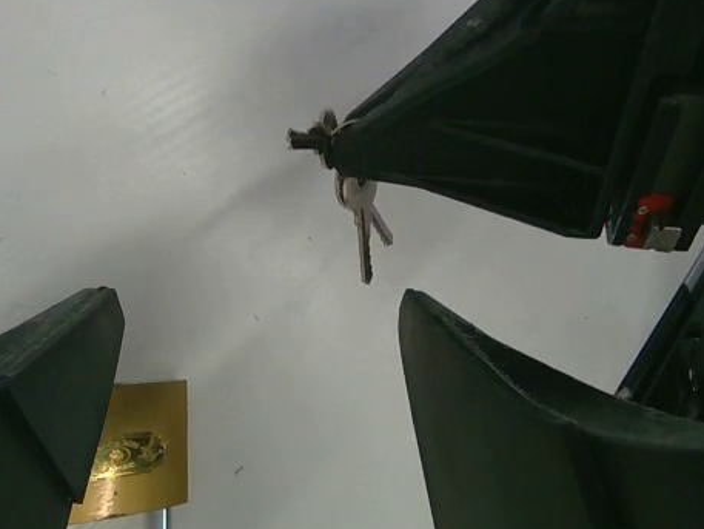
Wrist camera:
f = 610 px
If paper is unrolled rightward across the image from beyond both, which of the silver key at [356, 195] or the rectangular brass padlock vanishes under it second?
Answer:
the silver key
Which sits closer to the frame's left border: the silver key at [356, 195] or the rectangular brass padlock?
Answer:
the rectangular brass padlock
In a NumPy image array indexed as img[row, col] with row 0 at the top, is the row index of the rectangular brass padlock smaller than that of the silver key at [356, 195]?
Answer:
no
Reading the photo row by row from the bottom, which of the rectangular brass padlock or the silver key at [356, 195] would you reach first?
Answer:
the rectangular brass padlock
